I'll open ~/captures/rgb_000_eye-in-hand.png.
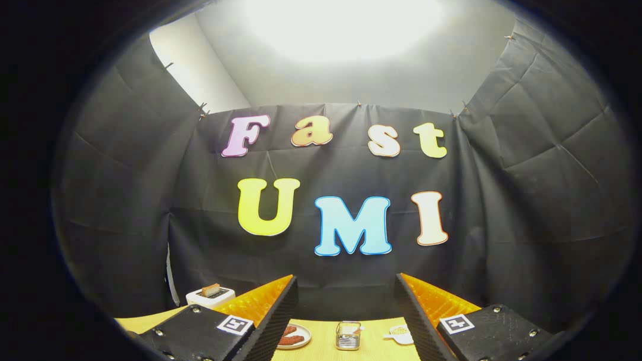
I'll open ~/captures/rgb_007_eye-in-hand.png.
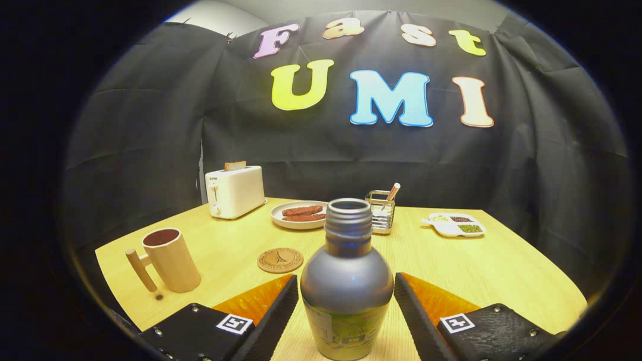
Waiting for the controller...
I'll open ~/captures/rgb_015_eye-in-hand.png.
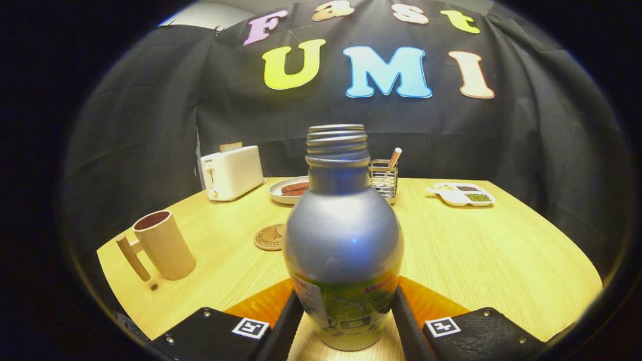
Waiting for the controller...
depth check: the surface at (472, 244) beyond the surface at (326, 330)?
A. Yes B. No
A
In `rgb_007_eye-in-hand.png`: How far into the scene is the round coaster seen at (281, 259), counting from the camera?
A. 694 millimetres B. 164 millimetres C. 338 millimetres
C
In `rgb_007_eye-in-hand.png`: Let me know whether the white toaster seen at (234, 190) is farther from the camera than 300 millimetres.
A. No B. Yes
B
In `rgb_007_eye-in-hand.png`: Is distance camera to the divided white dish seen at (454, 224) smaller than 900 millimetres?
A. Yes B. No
A
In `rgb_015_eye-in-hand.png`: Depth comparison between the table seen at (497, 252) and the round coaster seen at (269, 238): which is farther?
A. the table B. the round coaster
B
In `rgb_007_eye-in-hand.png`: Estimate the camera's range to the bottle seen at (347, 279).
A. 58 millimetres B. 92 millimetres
B
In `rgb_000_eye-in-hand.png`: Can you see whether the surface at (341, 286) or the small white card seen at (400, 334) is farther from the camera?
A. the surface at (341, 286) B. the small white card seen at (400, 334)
A
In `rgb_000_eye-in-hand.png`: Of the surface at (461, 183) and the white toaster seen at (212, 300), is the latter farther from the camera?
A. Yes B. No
B
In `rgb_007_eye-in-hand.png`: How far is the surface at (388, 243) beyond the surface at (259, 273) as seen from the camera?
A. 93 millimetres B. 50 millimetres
A
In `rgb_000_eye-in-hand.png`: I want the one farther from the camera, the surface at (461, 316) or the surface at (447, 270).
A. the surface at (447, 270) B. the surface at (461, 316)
A
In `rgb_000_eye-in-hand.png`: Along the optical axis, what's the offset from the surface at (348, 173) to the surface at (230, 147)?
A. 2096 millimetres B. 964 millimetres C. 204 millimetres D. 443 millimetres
C
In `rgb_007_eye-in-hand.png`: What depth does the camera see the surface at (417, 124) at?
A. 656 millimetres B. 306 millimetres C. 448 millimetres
A
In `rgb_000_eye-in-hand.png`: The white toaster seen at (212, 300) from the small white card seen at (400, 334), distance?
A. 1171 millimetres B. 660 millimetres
B
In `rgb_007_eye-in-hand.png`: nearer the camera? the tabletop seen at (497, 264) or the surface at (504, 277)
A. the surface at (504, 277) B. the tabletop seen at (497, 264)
A
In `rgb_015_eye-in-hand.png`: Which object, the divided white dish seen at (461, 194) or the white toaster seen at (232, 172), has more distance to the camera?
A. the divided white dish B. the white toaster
B
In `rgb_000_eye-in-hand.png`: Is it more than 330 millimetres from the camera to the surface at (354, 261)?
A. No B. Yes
B
